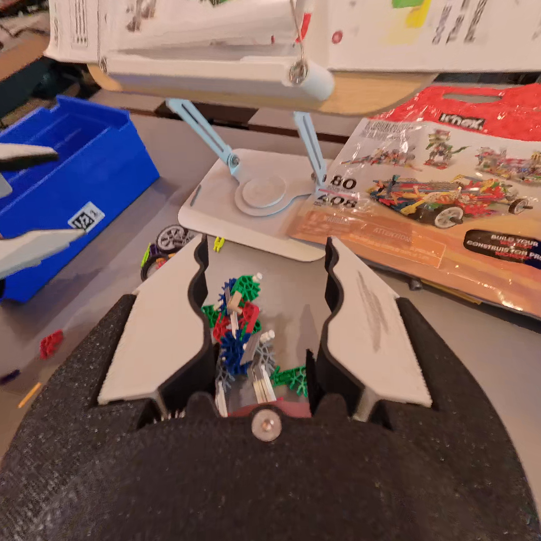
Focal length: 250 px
The surface at (270, 170) or the surface at (358, 49), farther from camera? Use a full sentence.
Measured from the camera, the farther of the surface at (270, 170) and the surface at (358, 49) is the surface at (270, 170).
Camera distance of the surface at (388, 260)? Use a full sentence.
Measured from the camera, the surface at (388, 260) is 24.7 centimetres away.
Please determine how far apart the surface at (270, 170) and the surface at (123, 96) are. Use a full sentence.
From the surface at (270, 170) to the surface at (123, 96) it is 53.5 centimetres.
Please report the distance between the lens and the surface at (36, 278). Use a full sentence.
The camera depth at the surface at (36, 278) is 33.5 centimetres.
What is the distance between the camera and the surface at (123, 96)? Use a full sentence.
The photo places the surface at (123, 96) at a depth of 62.0 centimetres.
Range to the surface at (501, 330)? Use a full sentence.
In this image, the depth of the surface at (501, 330) is roughly 21.6 centimetres.
Estimate how far the surface at (501, 330) lies from the surface at (106, 53) in the physical scene. Use a full sentence.
As the crow flies, the surface at (106, 53) to the surface at (501, 330) is 42.0 centimetres.
How far off is the surface at (388, 260) from the surface at (36, 278)? Use a full sentence.
In the real scene, the surface at (36, 278) and the surface at (388, 260) are separated by 43.6 centimetres, point to point.
